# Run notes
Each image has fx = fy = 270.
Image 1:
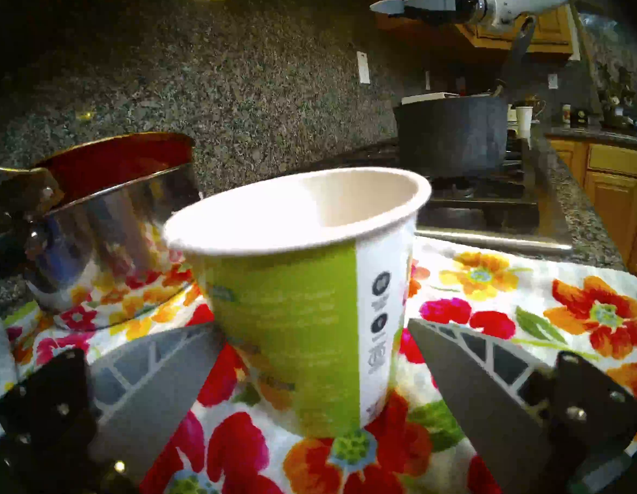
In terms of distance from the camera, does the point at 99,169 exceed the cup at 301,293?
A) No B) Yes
B) Yes
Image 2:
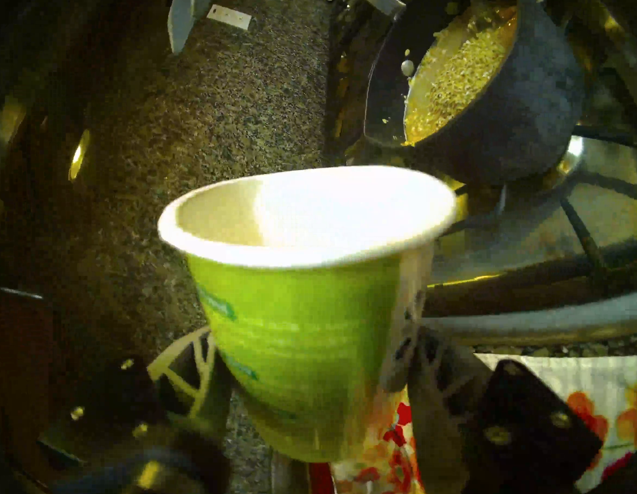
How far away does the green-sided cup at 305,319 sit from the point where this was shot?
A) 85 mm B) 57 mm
B) 57 mm
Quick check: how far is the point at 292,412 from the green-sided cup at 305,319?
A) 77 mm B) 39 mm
B) 39 mm
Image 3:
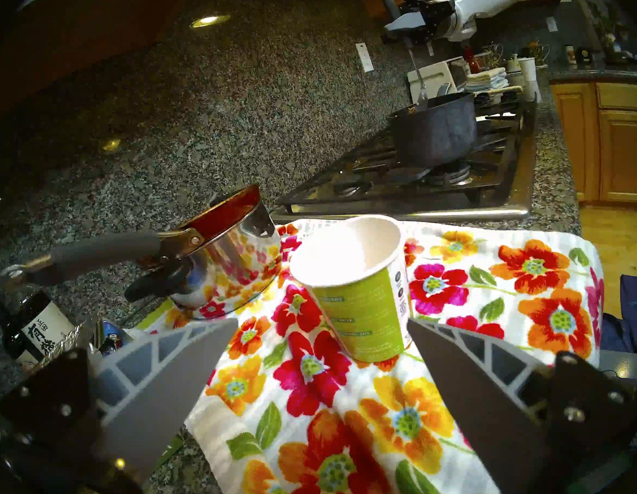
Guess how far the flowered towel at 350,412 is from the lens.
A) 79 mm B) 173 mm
B) 173 mm
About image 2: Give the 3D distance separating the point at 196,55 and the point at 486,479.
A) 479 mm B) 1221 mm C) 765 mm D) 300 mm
C) 765 mm
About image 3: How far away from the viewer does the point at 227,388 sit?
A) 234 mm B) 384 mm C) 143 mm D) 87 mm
A) 234 mm
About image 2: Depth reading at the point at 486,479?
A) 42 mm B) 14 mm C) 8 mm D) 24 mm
A) 42 mm
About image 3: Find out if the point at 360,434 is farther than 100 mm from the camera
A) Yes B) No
A) Yes
